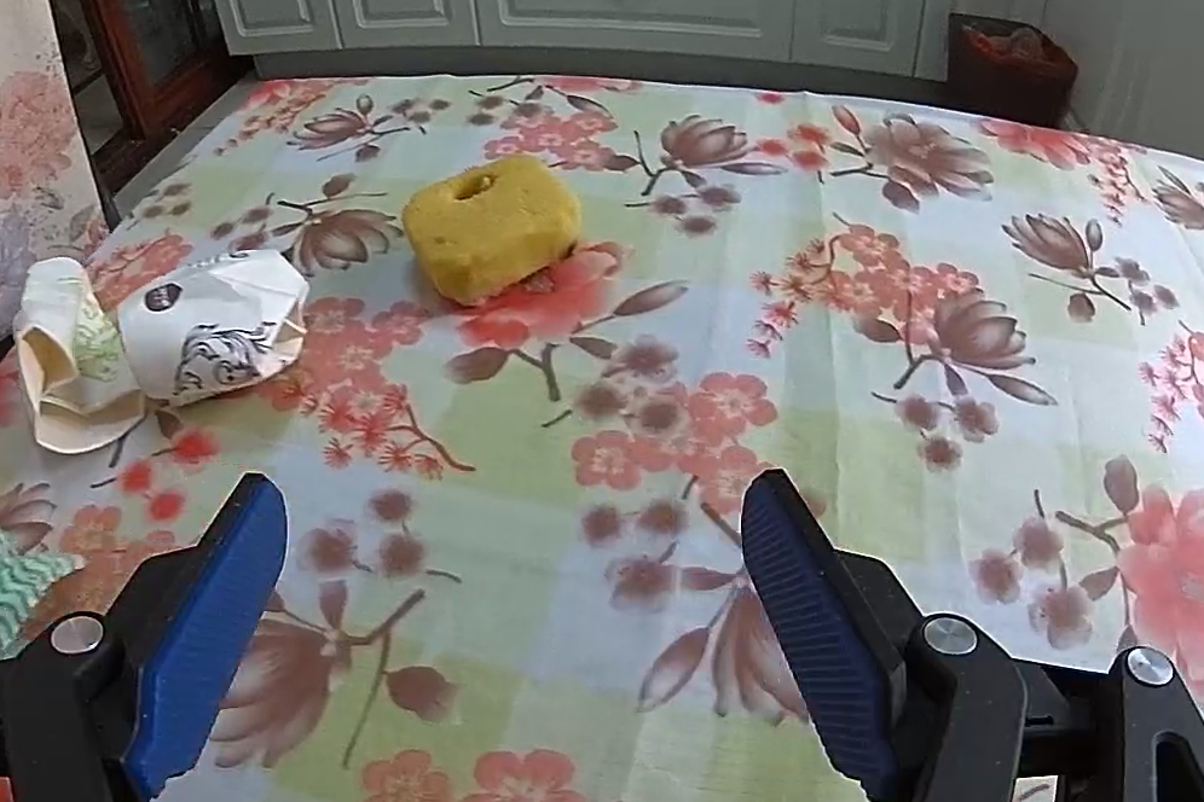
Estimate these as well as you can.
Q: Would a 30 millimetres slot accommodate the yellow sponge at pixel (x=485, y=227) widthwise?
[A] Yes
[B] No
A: [B] No
